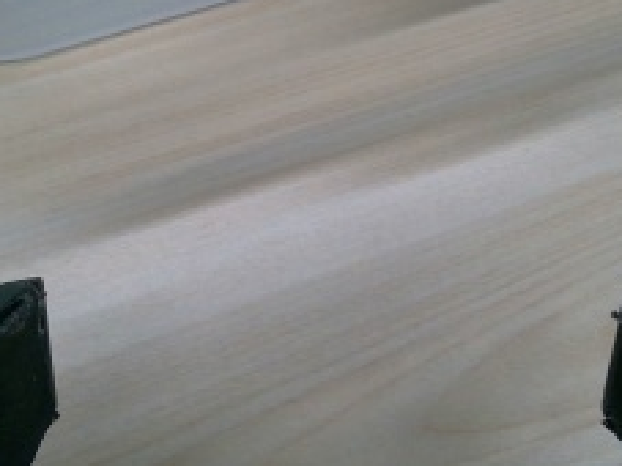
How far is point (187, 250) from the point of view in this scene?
0.446 feet

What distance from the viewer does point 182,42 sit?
0.165m

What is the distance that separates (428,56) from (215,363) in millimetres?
101

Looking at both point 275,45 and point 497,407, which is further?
point 275,45

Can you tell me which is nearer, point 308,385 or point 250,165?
point 308,385

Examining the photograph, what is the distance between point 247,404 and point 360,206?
5.4cm

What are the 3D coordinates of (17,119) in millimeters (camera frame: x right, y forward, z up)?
(-76, 151, 29)

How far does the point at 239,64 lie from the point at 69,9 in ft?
0.173

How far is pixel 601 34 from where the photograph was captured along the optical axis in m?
0.173

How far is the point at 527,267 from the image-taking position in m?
0.139

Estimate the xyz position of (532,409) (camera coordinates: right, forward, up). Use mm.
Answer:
(46, 123, -37)

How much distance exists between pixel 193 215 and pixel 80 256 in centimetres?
2.8

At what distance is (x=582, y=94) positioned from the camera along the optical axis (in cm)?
16.3

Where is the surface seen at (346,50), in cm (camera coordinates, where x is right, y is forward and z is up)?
(0.9, 16.7, 4.9)

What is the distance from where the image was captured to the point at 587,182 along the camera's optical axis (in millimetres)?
150

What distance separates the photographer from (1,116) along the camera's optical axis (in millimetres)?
151

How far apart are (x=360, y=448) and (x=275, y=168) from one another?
0.069 meters

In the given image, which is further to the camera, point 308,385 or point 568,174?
point 568,174

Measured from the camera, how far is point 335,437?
118 mm

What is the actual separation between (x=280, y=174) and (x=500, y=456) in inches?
3.13

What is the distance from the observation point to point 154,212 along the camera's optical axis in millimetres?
140

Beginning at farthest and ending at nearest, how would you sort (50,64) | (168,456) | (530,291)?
1. (50,64)
2. (530,291)
3. (168,456)

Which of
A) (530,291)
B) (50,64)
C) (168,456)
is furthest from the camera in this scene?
(50,64)
